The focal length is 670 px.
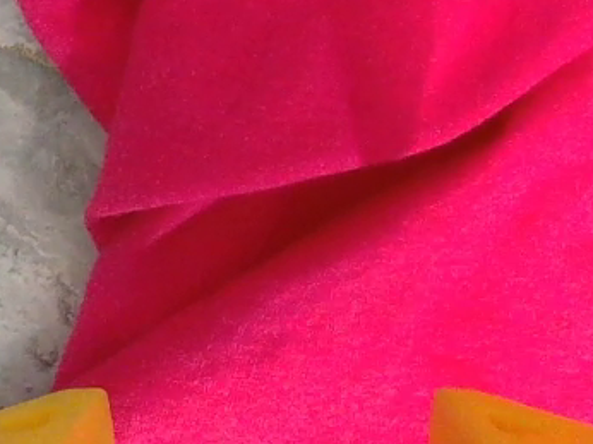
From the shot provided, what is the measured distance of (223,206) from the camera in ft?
0.408

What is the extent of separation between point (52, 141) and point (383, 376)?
0.255ft

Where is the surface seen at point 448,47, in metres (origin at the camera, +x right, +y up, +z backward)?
(0.027, 0.031, -0.118)

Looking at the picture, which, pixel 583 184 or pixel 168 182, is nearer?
pixel 168 182

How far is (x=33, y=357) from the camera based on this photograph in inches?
4.88

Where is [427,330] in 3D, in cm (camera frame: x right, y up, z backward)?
(2.6, -2.1, -13.8)

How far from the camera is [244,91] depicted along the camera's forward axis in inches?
4.44

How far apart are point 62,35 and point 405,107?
60 millimetres

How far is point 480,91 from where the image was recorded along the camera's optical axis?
12.1 centimetres

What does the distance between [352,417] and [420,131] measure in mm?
59

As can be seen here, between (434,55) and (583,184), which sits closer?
(434,55)

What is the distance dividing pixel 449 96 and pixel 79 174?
6.7 cm

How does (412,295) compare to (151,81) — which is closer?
(151,81)

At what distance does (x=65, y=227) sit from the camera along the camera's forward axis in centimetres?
11.9

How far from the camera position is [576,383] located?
15.5 cm

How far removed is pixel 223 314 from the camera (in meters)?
0.121

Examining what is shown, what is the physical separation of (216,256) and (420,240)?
3.8cm

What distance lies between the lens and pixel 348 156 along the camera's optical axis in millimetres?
118

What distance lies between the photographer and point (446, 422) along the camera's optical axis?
0.292ft

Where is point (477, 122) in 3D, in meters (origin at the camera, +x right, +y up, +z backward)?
(0.033, 0.018, -0.123)
